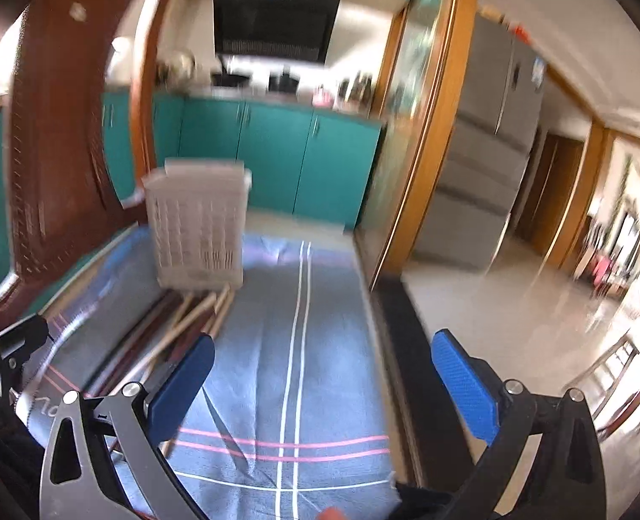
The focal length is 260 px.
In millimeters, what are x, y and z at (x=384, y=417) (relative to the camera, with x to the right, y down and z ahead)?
(61, 152, 213)

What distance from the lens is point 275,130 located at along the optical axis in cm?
139.8

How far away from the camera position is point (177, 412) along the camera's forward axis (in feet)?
0.226

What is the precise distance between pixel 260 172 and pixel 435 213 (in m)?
1.111

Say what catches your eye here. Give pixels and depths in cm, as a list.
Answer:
- cloth (294, 323): 33.0 cm
- fridge (485, 154): 127.3 cm
- chopsticks (179, 327): 27.4 cm
- tiled floor (518, 315): 136.4 cm
- holder (198, 226): 30.8 cm

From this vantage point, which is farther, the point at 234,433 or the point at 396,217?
the point at 396,217

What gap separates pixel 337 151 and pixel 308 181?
10.08 inches

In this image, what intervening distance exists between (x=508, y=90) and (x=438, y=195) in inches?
35.43

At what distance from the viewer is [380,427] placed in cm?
20.3

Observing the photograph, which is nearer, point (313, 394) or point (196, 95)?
point (313, 394)

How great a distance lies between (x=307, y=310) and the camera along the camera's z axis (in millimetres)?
355

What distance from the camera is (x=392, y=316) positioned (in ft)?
3.474

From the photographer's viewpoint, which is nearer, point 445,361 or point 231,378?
point 445,361

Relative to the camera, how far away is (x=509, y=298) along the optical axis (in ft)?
5.028

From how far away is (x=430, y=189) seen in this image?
45.10 inches

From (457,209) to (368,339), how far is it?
4.776 ft

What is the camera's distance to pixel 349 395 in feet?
0.784

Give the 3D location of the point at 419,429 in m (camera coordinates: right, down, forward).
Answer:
(0.288, 0.496, 0.604)
